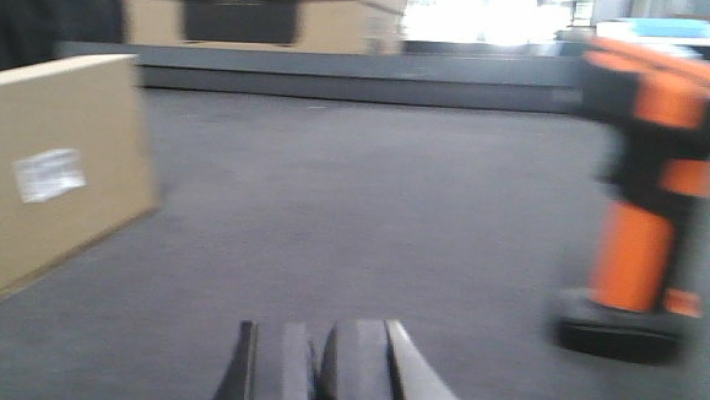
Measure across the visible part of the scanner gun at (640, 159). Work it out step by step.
Real size: about 17.9 cm
Endpoints: (619, 358), (653, 48)
Apparent size = sqrt((653 - 619)^2 + (358 - 48)^2) = 312 px
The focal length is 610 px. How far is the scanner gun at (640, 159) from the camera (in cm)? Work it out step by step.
Depth = focal length * real size / apparent size = 610 * 17.9 / 312 = 35.0 cm
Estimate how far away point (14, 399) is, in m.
0.356
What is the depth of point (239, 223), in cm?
58.0
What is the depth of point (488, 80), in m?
0.948
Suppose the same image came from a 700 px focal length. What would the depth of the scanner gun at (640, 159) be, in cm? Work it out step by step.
Depth = focal length * real size / apparent size = 700 * 17.9 / 312 = 40.2 cm
